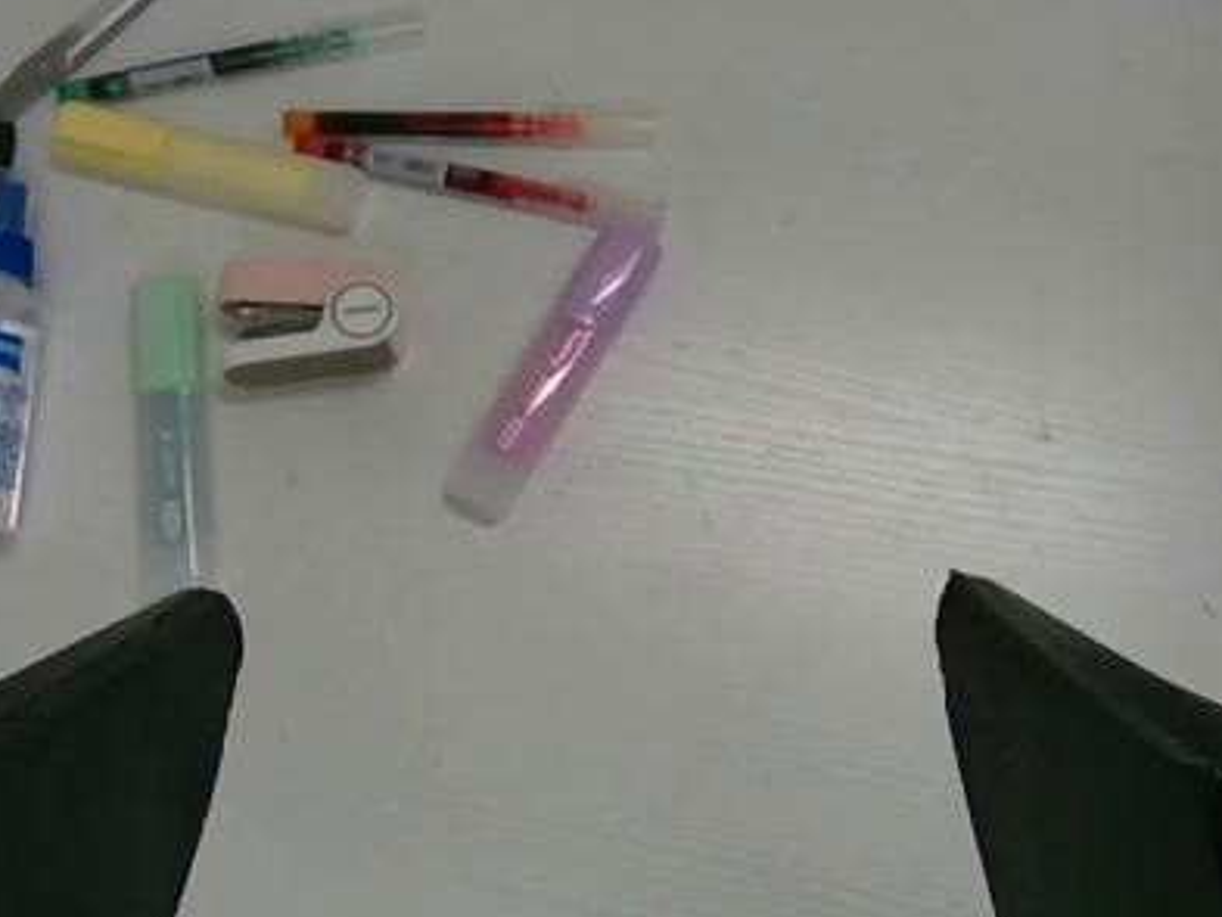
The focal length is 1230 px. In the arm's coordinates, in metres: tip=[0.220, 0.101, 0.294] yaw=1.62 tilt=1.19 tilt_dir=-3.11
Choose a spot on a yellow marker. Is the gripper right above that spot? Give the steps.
Yellow marker: at (203, 166)
Going straight down, the gripper lands at: (591, 765)
Offset right in the image ≈ -0.142 m
Offset up in the image ≈ 0.212 m
Image right, in the arm's axes = (cos(yaw), sin(yaw)) = (cos(1.62), sin(1.62)) = (-0.049, 0.999)
Image up, in the arm's axes = (-sin(yaw), cos(yaw)) = (-0.999, -0.049)
Move = offset right * image right + offset up * image up = -0.142 * (-0.049, 0.999) + 0.212 * (-0.999, -0.049) = (-0.205, -0.152) m
New position = tip + move = (0.220, 0.101) + (-0.205, -0.152) = (0.015, -0.051) m
Length of the move = sqrt((-0.205)^2 + (-0.152)^2) = 0.255 m
Lined up (within 0.02 m)? 0.255 >= 0.02, so no
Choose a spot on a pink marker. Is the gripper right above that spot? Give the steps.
Pink marker: at (555, 365)
Going straight down, the gripper lands at: (591, 765)
Offset right in the image ≈ -0.013 m
Offset up in the image ≈ 0.138 m
Image right, in the arm's axes = (cos(yaw), sin(yaw)) = (cos(1.62), sin(1.62)) = (-0.049, 0.999)
Image up, in the arm's axes = (-sin(yaw), cos(yaw)) = (-0.999, -0.049)
Move = offset right * image right + offset up * image up = -0.013 * (-0.049, 0.999) + 0.138 * (-0.999, -0.049) = (-0.137, -0.020) m
New position = tip + move = (0.220, 0.101) + (-0.137, -0.020) = (0.083, 0.081) m
Length of the move = sqrt((-0.137)^2 + (-0.020)^2) = 0.138 m
Lined up (within 0.02 m)? 0.138 >= 0.02, so no
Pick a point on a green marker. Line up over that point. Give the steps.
Green marker: at (172, 414)
Going straight down, the gripper lands at: (591, 765)
Offset right in the image ≈ -0.146 m
Offset up in the image ≈ 0.119 m
Image right, in the arm's axes = (cos(yaw), sin(yaw)) = (cos(1.62), sin(1.62)) = (-0.049, 0.999)
Image up, in the arm's axes = (-sin(yaw), cos(yaw)) = (-0.999, -0.049)
Move = offset right * image right + offset up * image up = -0.146 * (-0.049, 0.999) + 0.119 * (-0.999, -0.049) = (-0.112, -0.152) m
New position = tip + move = (0.220, 0.101) + (-0.112, -0.152) = (0.108, -0.051) m
Length of the move = sqrt((-0.112)^2 + (-0.152)^2) = 0.189 m
Lined up already (within 0.02 m)? 0.189 >= 0.02, so no
